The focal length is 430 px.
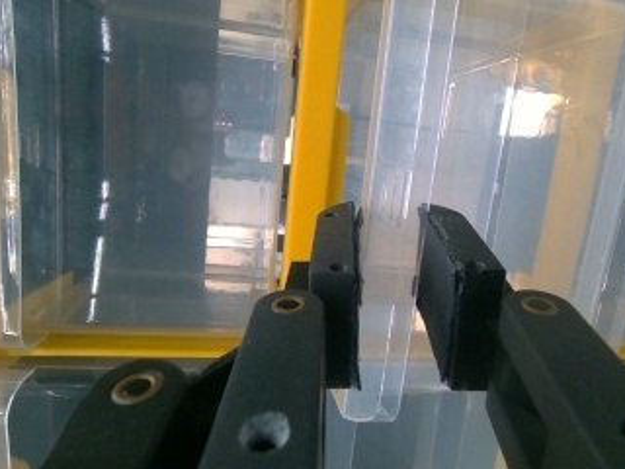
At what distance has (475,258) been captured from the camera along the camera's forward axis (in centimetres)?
8.0

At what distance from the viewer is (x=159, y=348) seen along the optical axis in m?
0.129

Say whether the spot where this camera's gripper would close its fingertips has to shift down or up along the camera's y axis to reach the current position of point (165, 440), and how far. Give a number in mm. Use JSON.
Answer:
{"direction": "down", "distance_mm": 24}

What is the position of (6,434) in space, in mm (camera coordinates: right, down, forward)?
(-83, 54, 121)

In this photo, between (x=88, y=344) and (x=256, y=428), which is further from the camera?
(x=88, y=344)

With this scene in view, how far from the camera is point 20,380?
124 mm

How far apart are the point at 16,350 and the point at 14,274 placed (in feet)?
0.074

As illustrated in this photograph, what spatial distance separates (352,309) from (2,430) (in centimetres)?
10.7

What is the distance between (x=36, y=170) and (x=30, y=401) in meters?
0.067

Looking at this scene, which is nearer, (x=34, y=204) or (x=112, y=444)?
(x=112, y=444)

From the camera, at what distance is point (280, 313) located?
0.241ft

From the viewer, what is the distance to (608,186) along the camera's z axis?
0.446ft

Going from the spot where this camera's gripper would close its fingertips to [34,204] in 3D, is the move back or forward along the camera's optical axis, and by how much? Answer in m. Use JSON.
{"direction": "forward", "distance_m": 0.022}

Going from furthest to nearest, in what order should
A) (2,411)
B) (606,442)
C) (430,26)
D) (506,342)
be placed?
(2,411), (430,26), (506,342), (606,442)

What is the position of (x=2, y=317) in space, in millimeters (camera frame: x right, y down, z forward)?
(-86, 23, 124)

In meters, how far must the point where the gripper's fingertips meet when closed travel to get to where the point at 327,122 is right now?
0.043

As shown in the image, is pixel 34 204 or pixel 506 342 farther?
pixel 34 204

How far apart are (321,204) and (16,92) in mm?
87

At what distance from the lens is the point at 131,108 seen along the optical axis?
0.643 ft

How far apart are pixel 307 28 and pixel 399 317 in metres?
0.086

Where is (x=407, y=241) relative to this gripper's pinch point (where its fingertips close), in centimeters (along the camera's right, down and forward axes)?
(0.5, 0.0, -0.8)

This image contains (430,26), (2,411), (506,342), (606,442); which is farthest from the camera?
(2,411)

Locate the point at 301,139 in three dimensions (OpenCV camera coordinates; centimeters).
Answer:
(-0.3, -2.9, 12.9)

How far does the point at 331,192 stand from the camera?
0.135 metres

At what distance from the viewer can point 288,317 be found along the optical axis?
0.236 feet

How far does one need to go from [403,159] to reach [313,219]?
4.1cm

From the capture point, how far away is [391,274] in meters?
0.103
